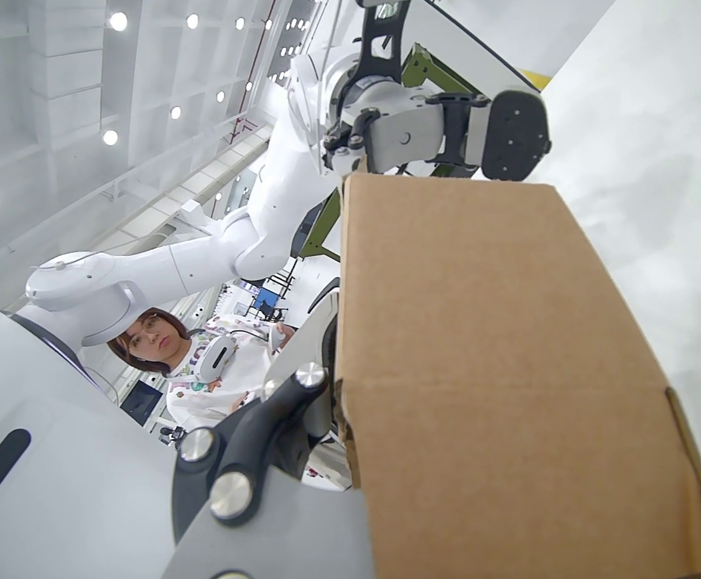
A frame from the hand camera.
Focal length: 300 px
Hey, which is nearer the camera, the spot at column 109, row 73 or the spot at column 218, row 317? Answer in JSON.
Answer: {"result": "spot at column 218, row 317"}
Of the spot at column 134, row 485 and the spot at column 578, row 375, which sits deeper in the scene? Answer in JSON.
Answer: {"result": "spot at column 134, row 485"}
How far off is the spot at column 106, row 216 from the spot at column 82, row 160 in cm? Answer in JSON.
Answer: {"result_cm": 86}
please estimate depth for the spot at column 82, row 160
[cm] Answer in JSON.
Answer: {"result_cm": 389}
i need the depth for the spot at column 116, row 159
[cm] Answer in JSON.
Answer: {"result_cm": 433}
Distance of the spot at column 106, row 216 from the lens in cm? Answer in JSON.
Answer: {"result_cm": 445}
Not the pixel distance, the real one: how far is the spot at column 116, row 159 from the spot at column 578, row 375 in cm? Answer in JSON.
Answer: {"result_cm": 592}
